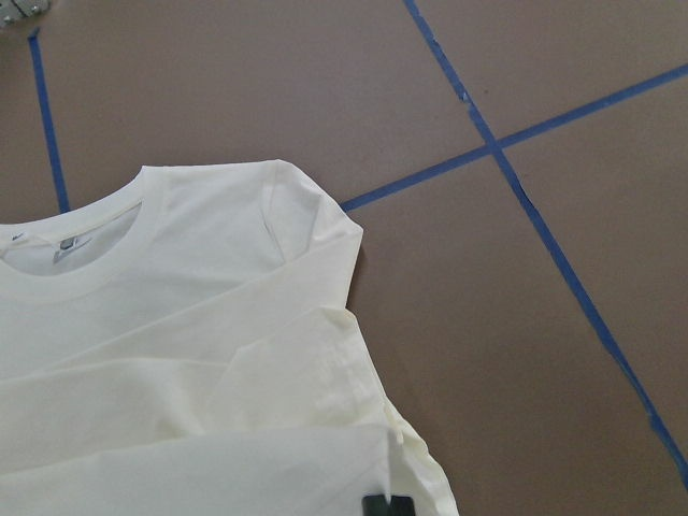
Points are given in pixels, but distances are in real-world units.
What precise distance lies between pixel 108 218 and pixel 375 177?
0.835 feet

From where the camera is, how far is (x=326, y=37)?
1.707ft

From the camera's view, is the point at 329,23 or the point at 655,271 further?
the point at 329,23

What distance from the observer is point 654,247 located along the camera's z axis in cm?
40.7

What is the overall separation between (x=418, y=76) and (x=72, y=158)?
0.356 meters

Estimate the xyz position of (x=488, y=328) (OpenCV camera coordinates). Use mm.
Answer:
(115, 58, 398)

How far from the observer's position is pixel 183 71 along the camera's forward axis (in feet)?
1.718

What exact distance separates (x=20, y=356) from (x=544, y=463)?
0.435m

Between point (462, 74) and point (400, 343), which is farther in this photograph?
point (462, 74)

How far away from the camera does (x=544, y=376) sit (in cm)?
38.1

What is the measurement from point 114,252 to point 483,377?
340mm

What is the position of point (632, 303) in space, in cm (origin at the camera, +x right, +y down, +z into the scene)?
(22.7, 3.7, 39.3)

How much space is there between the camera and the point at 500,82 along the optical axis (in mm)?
478

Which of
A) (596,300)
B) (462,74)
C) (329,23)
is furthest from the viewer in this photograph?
(329,23)

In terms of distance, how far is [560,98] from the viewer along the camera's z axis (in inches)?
18.32

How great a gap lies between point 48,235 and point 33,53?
0.238m

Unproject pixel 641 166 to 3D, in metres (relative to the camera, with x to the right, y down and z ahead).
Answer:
(0.258, -0.079, 0.433)

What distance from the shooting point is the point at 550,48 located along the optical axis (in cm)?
48.6

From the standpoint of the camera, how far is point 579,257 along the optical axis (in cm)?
41.1

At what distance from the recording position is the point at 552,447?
36.3 cm

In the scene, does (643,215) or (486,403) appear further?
(643,215)

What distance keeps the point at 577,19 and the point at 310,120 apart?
0.938 feet

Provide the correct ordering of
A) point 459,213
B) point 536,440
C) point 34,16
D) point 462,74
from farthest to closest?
point 34,16, point 462,74, point 459,213, point 536,440
